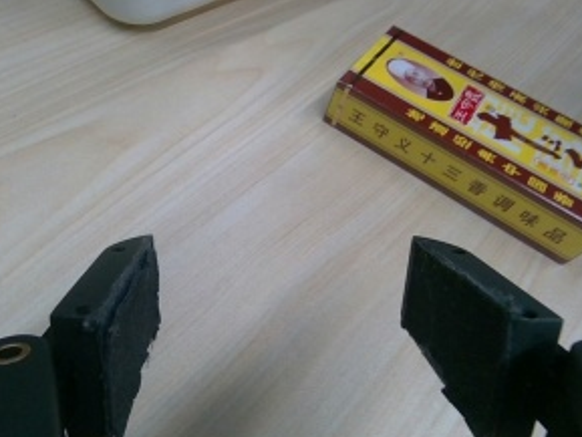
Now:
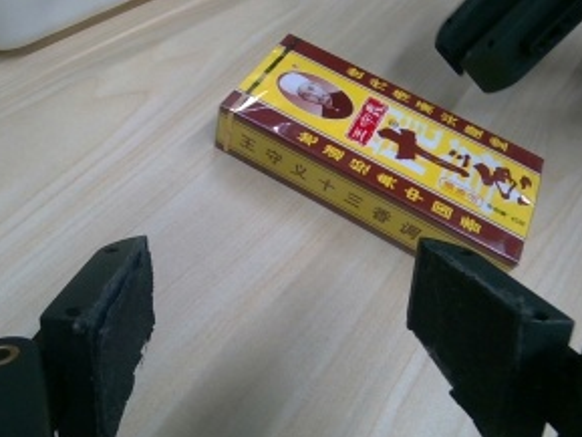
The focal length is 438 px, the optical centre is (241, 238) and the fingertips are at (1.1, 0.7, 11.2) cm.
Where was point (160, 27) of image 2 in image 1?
[269, 15]
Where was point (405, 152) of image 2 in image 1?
[502, 133]
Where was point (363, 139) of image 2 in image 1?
[464, 120]
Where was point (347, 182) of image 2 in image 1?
[450, 155]
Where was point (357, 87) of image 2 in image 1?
[456, 75]
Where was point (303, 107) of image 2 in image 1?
[410, 89]
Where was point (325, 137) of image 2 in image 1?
[430, 115]
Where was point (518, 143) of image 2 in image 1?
out of view
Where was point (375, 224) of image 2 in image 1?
[469, 197]
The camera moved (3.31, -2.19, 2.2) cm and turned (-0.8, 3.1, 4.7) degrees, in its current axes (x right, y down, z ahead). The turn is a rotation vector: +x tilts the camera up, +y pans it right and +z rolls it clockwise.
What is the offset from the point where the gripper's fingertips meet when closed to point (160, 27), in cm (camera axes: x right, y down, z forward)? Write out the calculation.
Match in image 1: (269, 15)
Lens distortion: small
Without the rotation = (269, 15) rotated by (0.8, -3.1, -4.7) degrees = (227, 7)
Disparity in x = 227 - 160 = 67 px
Pixels from centre = 227 - 241 = -14 px
Depth = (focal length * move right - pixels from centre * move ahead) / disparity = (438 * 3.31 - (-14) * 2.2) / 67 = (1449.78 - (-30.8)) / 67 = 1480.58 / 67 = 22.1 cm
Right of the camera ≈ -4.1 cm
Down from the camera ≈ -10.8 cm
Offset = (right, down, depth) - fingertips = (-4.1, -10.8, 22.1) - (1.1, 0.7, 11.2) = (-5.2, -11.5, 10.9) cm
Between the fingers? no
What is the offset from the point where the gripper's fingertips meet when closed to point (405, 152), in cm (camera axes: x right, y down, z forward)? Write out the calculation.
Match in image 1: (502, 133)
Lens distortion: small
Without the rotation = (502, 133) rotated by (0.8, -3.1, -4.7) degrees = (462, 110)
Disparity in x = 462 - 405 = 57 px
Pixels from centre = 462 - 241 = 221 px
Depth = (focal length * move right - pixels from centre * move ahead) / disparity = (438 * 3.31 - 221 * 2.2) / 57 = (1449.78 - 486.2) / 57 = 963.58 / 57 = 16.9 cm
Right of the camera = (x - centre x) * depth / focal length = (405 - 241) * 16.9 / 438 = 6.3 cm
Down from the camera = (y - centre y) * depth / focal length = (152 - 238) * 16.9 / 438 = -3.3 cm
Offset = (right, down, depth) - fingertips = (6.3, -3.3, 16.9) - (1.1, 0.7, 11.2) = (5.2, -4.0, 5.7) cm
Between the fingers? no
